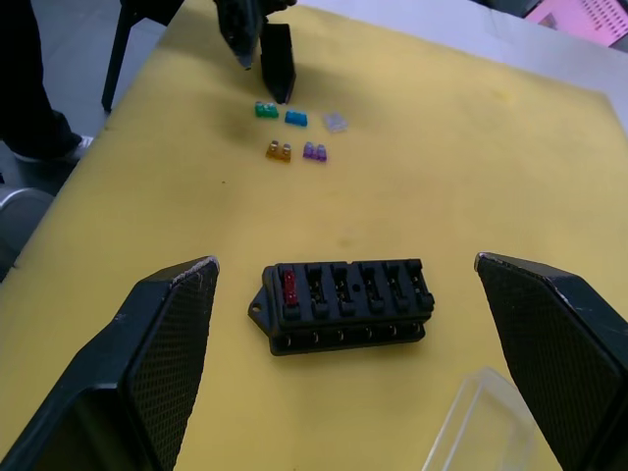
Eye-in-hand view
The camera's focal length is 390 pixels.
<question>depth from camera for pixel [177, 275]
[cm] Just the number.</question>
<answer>8.0</answer>
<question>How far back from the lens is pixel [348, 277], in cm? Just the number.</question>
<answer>21.0</answer>
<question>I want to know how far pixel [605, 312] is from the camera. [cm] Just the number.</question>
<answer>6.7</answer>
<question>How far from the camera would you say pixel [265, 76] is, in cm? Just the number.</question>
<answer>33.2</answer>
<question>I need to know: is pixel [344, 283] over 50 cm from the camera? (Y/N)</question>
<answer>N</answer>
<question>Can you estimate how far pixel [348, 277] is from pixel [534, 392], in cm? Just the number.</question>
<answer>13.4</answer>
